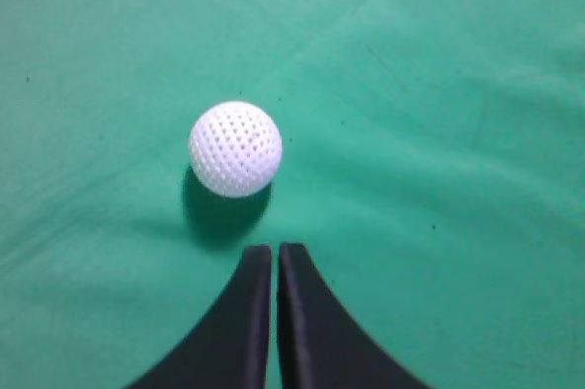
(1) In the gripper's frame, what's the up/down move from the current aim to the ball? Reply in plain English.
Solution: On the wrist cam picture, the ball is away from where the fingers aim, vertically, by 1.0 cm up.
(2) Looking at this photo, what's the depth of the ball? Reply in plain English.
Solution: The ball lies at roughly 19.0 cm from the camera.
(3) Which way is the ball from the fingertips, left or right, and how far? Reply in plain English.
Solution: Lining my fingers up with the ball takes a sideways move of 1.6 cm to the left.
